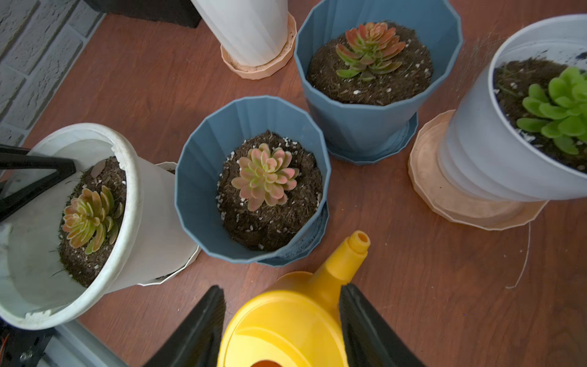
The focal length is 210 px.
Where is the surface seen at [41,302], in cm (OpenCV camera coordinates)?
(-22.0, 10.4, 18.7)

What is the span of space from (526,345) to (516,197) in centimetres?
14.1

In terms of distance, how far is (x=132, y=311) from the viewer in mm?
290

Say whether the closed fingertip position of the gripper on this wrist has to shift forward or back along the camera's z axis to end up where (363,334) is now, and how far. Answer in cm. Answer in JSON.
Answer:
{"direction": "back", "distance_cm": 2.4}

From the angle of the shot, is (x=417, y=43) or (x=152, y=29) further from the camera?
(x=152, y=29)

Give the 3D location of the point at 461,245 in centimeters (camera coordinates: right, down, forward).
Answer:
(20.3, 6.8, 23.3)

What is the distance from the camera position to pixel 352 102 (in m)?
0.20

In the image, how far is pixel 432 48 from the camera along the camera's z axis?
0.20 metres

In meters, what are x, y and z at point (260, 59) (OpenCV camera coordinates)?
(-0.036, -0.179, 0.327)

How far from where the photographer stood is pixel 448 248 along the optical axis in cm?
23.4

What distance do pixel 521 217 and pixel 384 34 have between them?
0.24 metres

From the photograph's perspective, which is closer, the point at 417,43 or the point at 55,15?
the point at 417,43

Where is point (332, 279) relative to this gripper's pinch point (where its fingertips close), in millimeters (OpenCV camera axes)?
(39, 23, 71)

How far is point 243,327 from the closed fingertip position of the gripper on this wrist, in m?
0.07

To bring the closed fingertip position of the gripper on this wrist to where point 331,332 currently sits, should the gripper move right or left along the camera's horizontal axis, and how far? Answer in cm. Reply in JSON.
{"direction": "right", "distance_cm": 3.0}

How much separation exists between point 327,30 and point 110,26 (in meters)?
0.56

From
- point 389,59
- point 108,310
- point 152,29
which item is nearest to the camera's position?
point 389,59

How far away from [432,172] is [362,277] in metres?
0.14

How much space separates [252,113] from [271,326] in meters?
0.17

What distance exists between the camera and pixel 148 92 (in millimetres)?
406

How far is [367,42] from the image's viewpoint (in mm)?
192

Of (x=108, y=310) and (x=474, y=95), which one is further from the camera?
(x=108, y=310)

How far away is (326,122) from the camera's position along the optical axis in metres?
0.21

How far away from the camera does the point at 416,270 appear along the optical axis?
0.23 metres

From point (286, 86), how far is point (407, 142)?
19.4cm

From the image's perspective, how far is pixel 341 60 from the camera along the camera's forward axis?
22.2cm

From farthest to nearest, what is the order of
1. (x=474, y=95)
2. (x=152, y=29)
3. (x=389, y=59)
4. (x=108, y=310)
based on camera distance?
(x=152, y=29), (x=108, y=310), (x=389, y=59), (x=474, y=95)
